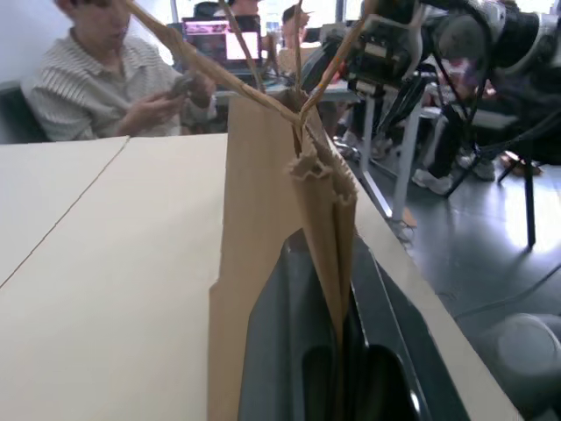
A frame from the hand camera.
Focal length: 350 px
the point at column 140, row 74 depth value: 991 mm
the point at column 450, row 334 depth value: 257 mm
the point at column 531, row 74 depth value: 348 mm
the point at column 376, row 55 depth value: 315 mm
the point at column 95, row 72 depth value: 910 mm
the point at column 88, row 136 depth value: 938 mm
the point at column 16, row 297 depth from viewpoint: 311 mm
